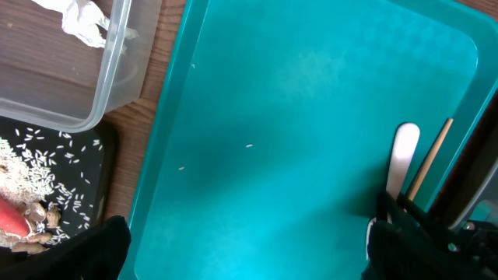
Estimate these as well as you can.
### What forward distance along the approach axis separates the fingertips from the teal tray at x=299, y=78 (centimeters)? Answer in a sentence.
Along the gripper's pointing direction, the teal tray at x=299, y=78 lies ahead of the fingertips by 18.0 cm.

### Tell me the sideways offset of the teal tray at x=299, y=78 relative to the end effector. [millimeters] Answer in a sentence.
Relative to the jaws, the side-to-side position of the teal tray at x=299, y=78 is 50 mm right.

